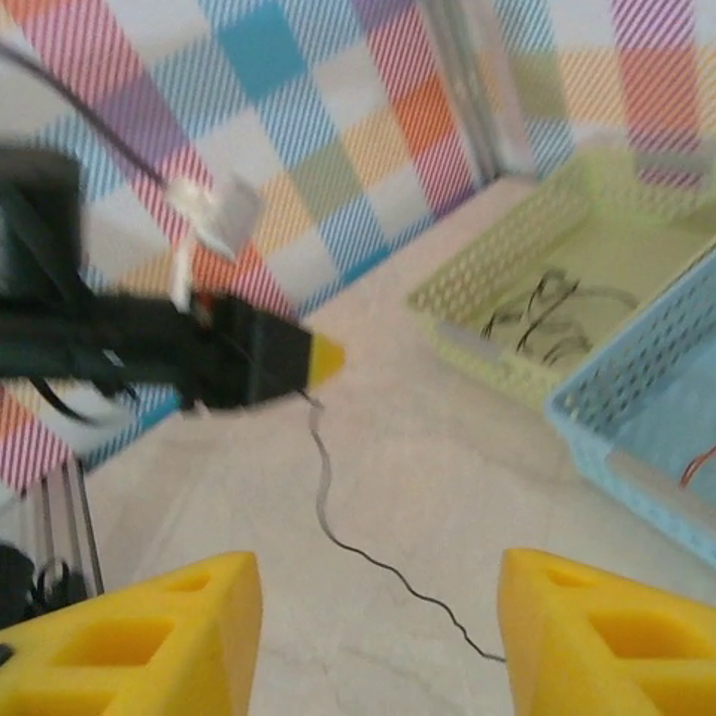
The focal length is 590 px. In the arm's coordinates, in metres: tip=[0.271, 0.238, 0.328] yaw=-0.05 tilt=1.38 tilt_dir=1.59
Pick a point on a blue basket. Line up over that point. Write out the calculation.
Blue basket: at (709, 425)
Spot straight below the gripper: below the image
Gap right in the image ≈ 0.154 m
Gap up in the image ≈ 0.258 m
Image right, in the arm's axes = (cos(yaw), sin(yaw)) = (cos(-0.05), sin(-0.05)) = (0.999, -0.050)
Image up, in the arm's axes = (-sin(yaw), cos(yaw)) = (0.050, 0.999)
Move = gap right * image right + gap up * image up = 0.154 * (0.999, -0.050) + 0.258 * (0.050, 0.999) = (0.167, 0.250) m
Target = tip + move = (0.271, 0.238) + (0.167, 0.250) = (0.438, 0.488) m
Distance to move = sqrt(0.167^2 + 0.250^2) = 0.301 m
Lined up already (within 0.02 m)? 0.301 >= 0.02, so no
